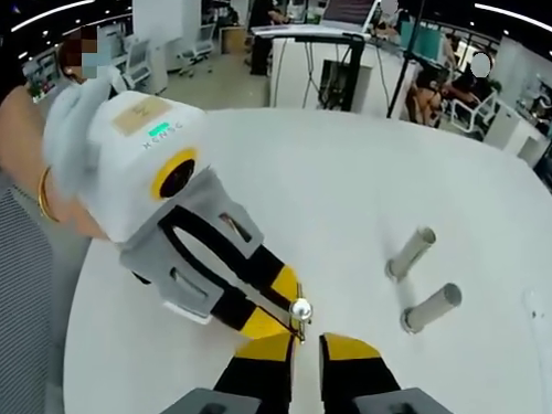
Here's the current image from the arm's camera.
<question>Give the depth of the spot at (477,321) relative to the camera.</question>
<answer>0.159 m.</answer>
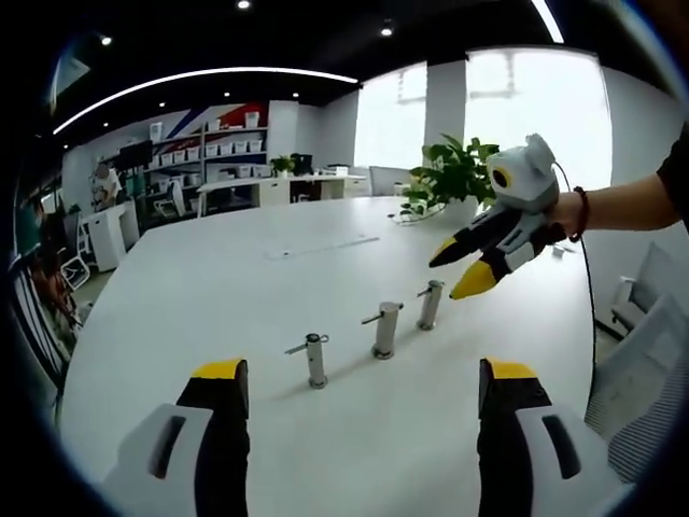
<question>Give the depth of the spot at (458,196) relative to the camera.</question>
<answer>0.726 m.</answer>
